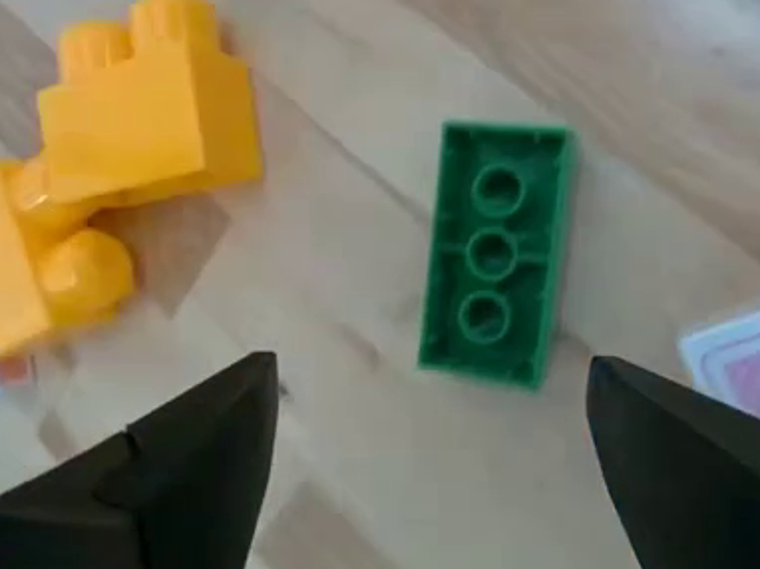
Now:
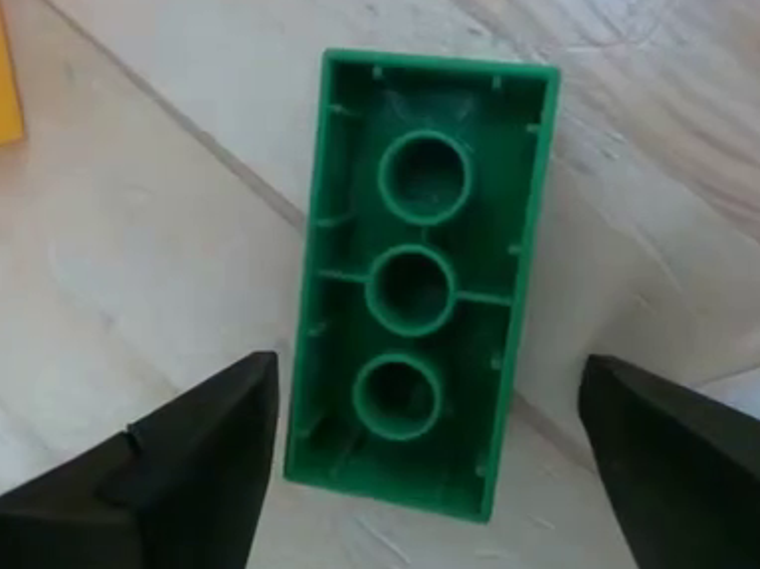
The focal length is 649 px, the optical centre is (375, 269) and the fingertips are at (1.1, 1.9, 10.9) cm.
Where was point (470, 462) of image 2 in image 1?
[525, 355]
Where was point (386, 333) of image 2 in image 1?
[478, 280]
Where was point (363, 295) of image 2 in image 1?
[464, 258]
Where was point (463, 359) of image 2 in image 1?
[521, 294]
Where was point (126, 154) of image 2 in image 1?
[323, 183]
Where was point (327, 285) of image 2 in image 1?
[442, 254]
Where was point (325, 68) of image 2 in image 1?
[443, 131]
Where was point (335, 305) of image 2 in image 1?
[447, 265]
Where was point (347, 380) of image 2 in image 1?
[454, 309]
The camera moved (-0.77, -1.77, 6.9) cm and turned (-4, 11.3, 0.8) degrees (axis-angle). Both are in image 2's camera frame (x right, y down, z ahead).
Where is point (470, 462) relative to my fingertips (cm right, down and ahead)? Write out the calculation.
In image 1: (525, 355)
Lens distortion: small
With the camera's turn undone = (525, 355) rotated by (4, -11.3, -0.8) degrees = (395, 306)
Shift in y = 306 - 462 = -156 px
Pixels from centre = 306 - 269 = 37 px
Depth = (focal length * move down - pixels from centre * move ahead) / shift = (649 * (-1.77) - 37 * 6.9) / (-156) = (-1148.73 - 255.3) / (-156) = -1404.03 / (-156) = 9.0 cm
Right of the camera = (x - centre x) * depth / focal length = (470 - 375) * 9.0 / 649 = 1.3 cm
Down from the camera = (y - centre y) * depth / focal length = (462 - 269) * 9.0 / 649 = 2.7 cm
Offset = (right, down, depth) - fingertips = (1.3, 2.7, 9.0) - (1.1, 1.9, 10.9) = (0.2, 0.8, -1.9) cm
Between the fingers? yes
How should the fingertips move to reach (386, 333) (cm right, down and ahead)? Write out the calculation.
In image 1: (478, 280)
Lens distortion: small
With the camera's turn undone = (478, 280) rotated by (4, -11.3, -0.8) degrees = (349, 234)
Shift in y = 234 - 333 = -99 px
Pixels from centre = 234 - 269 = -35 px
Depth = (focal length * move down - pixels from centre * move ahead) / shift = (649 * (-1.77) - (-35) * 6.9) / (-99) = (-1148.73 - (-241.5)) / (-99) = -907.23 / (-99) = 9.2 cm
Right of the camera = (x - centre x) * depth / focal length = (386 - 375) * 9.2 / 649 = 0.2 cm
Down from the camera = (y - centre y) * depth / focal length = (333 - 269) * 9.2 / 649 = 0.9 cm
Offset = (right, down, depth) - fingertips = (0.2, 0.9, 9.2) - (1.1, 1.9, 10.9) = (-0.9, -1.0, -1.7) cm
Between the fingers? maybe
